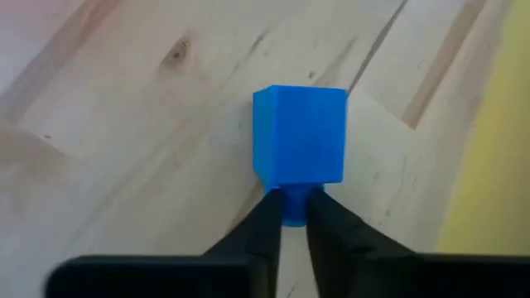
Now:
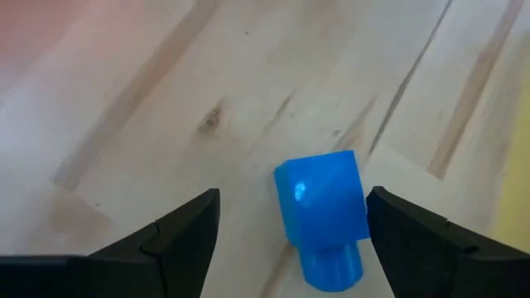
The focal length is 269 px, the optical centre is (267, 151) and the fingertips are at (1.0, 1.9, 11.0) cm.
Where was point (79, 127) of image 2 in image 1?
[23, 51]
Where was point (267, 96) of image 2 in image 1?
[239, 32]
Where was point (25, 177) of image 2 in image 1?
out of view
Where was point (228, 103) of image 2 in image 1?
[196, 35]
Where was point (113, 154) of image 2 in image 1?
[64, 84]
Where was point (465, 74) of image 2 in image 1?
[449, 22]
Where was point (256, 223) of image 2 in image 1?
[225, 161]
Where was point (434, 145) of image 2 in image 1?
[410, 94]
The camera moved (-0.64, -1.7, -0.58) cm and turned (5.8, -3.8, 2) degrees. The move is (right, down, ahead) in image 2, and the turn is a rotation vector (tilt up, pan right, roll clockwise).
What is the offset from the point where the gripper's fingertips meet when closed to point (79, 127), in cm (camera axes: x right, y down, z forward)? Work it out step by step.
Same point in image 1: (23, 51)
Lens distortion: small
With the camera's turn undone = (23, 51) rotated by (-5.8, 3.8, -2) degrees = (57, 93)
Shift in y = 93 - 127 = -34 px
Pixels from centre = 93 - 151 = -58 px
Depth = (focal length · move down - pixels from centre · move ahead) / shift = (269 · (-1.7) - (-58) · (-0.58)) / (-34) = (-457.3 - 33.64) / (-34) = -490.94 / (-34) = 14.4 cm
Right of the camera = (x - centre x) · depth / focal length = (79 - 267) · 14.4 / 269 = -10.1 cm
Down from the camera = (y - centre y) · depth / focal length = (127 - 151) · 14.4 / 269 = -1.3 cm
Offset = (right, down, depth) - fingertips = (-10.1, -1.3, 14.4) - (1.0, 1.9, 11.0) = (-11.1, -3.2, 3.4) cm
Between the fingers? no
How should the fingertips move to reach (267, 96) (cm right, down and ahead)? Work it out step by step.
Same point in image 1: (239, 32)
Lens distortion: small
With the camera's turn undone = (239, 32) rotated by (-5.8, 3.8, -2) degrees = (254, 64)
Shift in y = 64 - 96 = -32 px
Pixels from centre = 64 - 151 = -87 px
Depth = (focal length · move down - pixels from centre · move ahead) / shift = (269 · (-1.7) - (-87) · (-0.58)) / (-32) = (-457.3 - 50.46) / (-32) = -507.76 / (-32) = 15.9 cm
Right of the camera = (x - centre x) · depth / focal length = (267 - 267) · 15.9 / 269 = 0.0 cm
Down from the camera = (y - centre y) · depth / focal length = (96 - 151) · 15.9 / 269 = -3.3 cm
Offset = (right, down, depth) - fingertips = (0.0, -3.3, 15.9) - (1.0, 1.9, 11.0) = (-1.0, -5.2, 4.9) cm
Between the fingers? no
